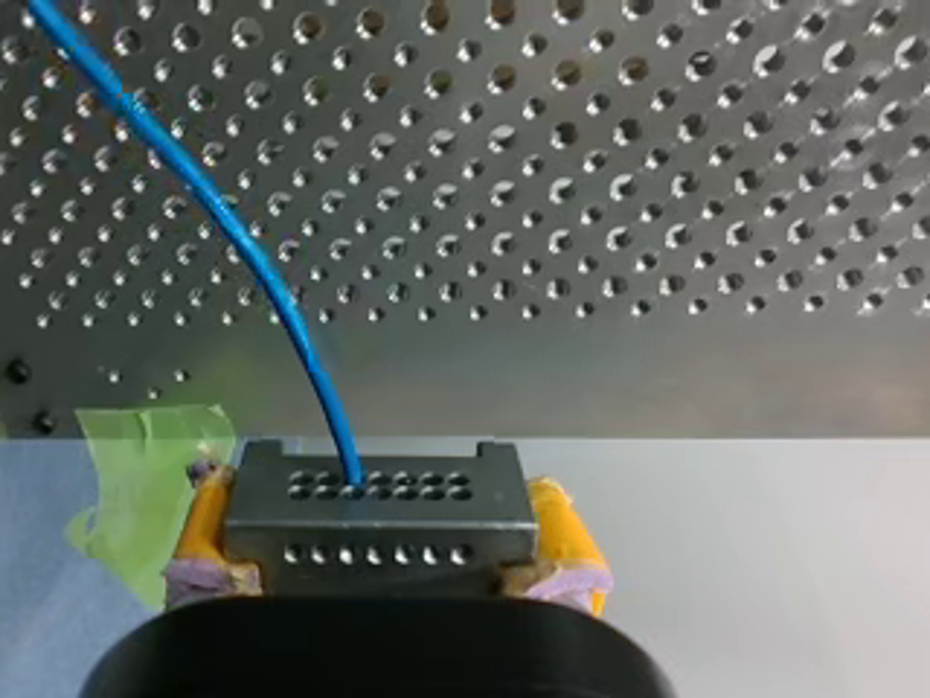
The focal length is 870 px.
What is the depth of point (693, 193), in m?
0.296
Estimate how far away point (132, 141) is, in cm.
30.8
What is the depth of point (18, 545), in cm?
55.6
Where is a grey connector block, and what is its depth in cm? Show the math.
Pixel: (376, 507)
Edge pixels: (228, 515), (533, 519)
Apparent size = √((533 - 228)² + (519 - 515)²) = 305 px
Actual size ≈ 4.4 cm
Depth = focal length · actual size / apparent size = 870 · 4.4 / 305 = 12.6 cm
